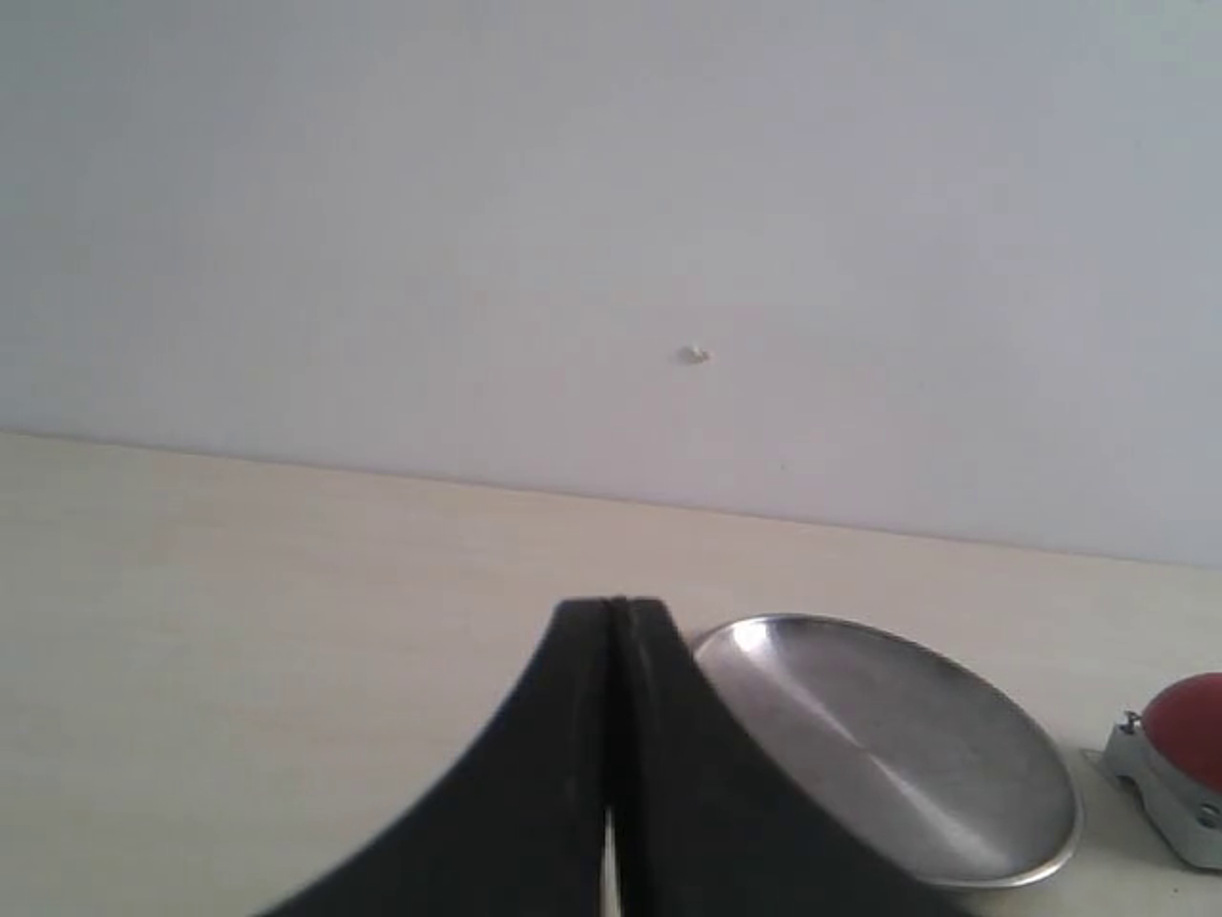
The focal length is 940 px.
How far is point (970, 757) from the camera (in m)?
0.487
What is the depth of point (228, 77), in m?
0.611
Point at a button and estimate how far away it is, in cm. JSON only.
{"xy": [1184, 751], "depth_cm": 46.0}
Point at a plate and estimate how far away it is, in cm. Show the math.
Position in the image: (898, 736)
Opposite edges: (733, 622), (1064, 862)
Apparent size = sqrt((1064 - 733)**2 + (862 - 622)**2) = 409 px
True size ~ 20.0 cm
Depth = focal length * true size / apparent size = 940 * 20.0 / 409 = 46.0 cm
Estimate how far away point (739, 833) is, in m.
0.068
